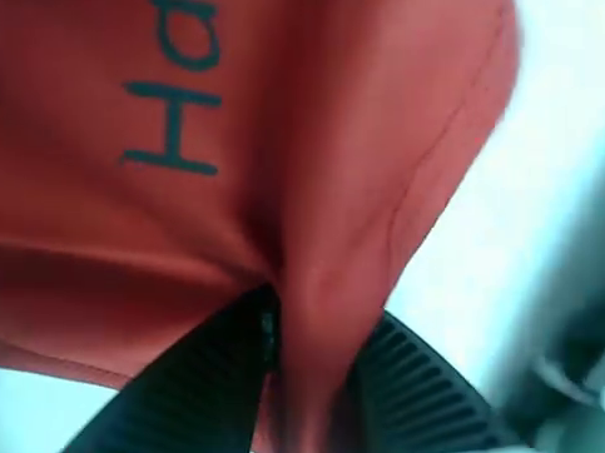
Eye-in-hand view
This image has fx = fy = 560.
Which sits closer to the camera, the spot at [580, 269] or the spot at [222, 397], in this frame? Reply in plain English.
The spot at [222, 397] is closer.
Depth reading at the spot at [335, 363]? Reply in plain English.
It's 11.6 centimeters away.
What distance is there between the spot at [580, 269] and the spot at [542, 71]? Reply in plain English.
It's about 5.5 centimeters.
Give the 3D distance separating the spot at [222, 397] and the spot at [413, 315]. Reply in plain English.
About 7.8 centimeters.
